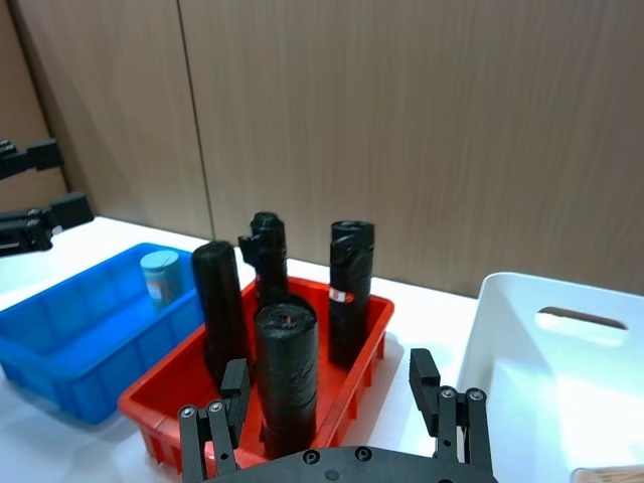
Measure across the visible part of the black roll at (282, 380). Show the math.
True size ~ 4.2 cm
Edge pixels: (258, 380), (316, 380)
Size in the image = 316 - 258 = 58 px
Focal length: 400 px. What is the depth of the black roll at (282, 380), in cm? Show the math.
Distance from the camera = focal length * true size / size in the image = 400 * 4.2 / 58 = 29.0 cm
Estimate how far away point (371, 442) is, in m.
0.37
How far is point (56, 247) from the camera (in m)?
0.76
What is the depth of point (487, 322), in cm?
42.1
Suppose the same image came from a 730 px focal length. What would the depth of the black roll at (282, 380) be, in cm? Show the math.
Distance from the camera = focal length * true size / size in the image = 730 * 4.2 / 58 = 52.9 cm
